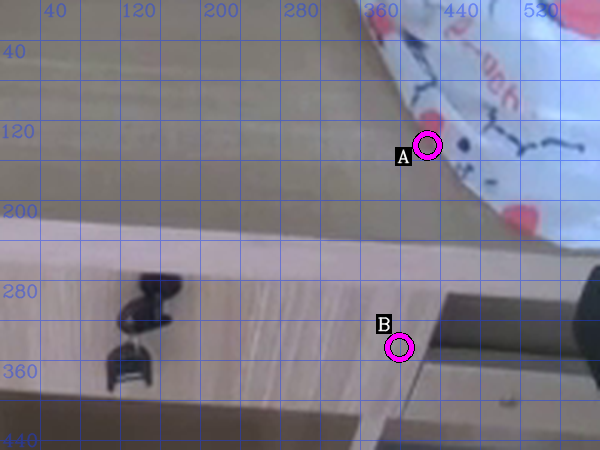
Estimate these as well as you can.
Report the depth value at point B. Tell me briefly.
I'd say 56.2 centimeters.
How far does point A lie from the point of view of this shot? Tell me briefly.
It's roughly 55.3 centimeters from the lens.
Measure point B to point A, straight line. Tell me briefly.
It's about 10.8 centimeters.
